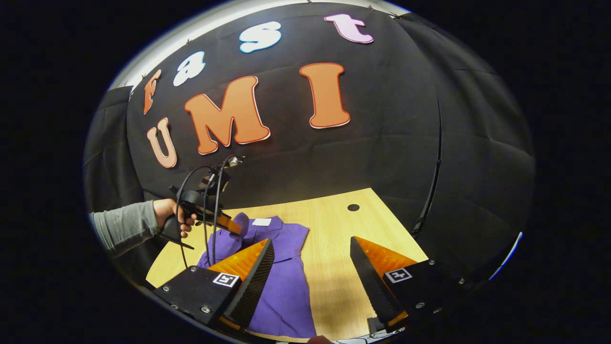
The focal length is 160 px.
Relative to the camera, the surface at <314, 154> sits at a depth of 0.621 metres.
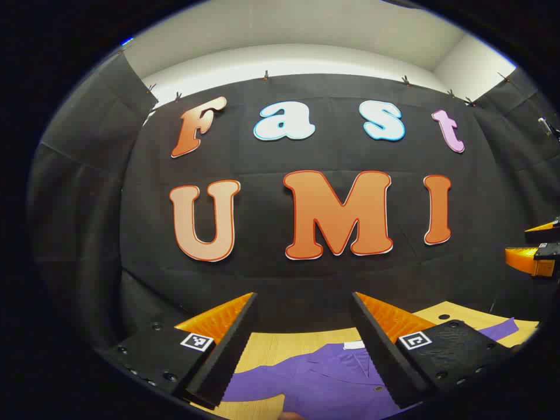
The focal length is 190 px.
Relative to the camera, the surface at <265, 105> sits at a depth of 0.702 metres.
